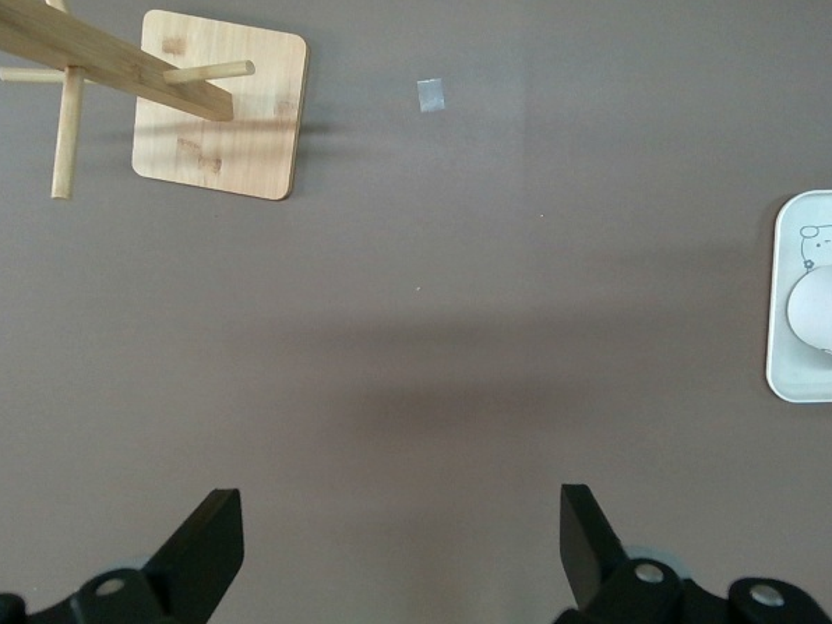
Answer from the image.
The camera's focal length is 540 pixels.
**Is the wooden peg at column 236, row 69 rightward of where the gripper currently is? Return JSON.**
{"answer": false}

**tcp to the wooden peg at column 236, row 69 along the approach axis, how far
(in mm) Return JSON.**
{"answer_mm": 235}

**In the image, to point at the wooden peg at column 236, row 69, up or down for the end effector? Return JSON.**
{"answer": "up"}

